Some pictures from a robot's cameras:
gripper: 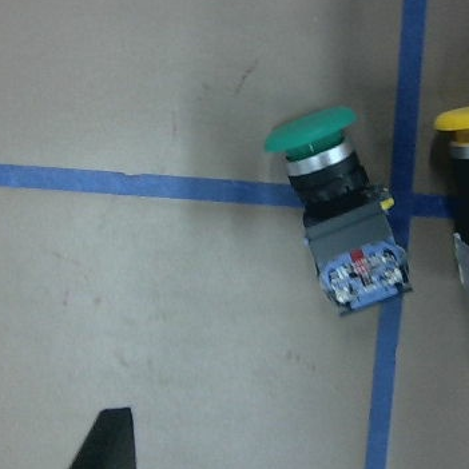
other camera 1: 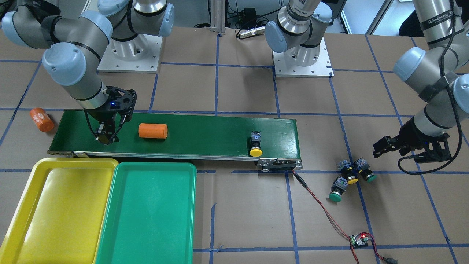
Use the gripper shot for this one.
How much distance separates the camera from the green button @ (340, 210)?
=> 24.5 centimetres or so.
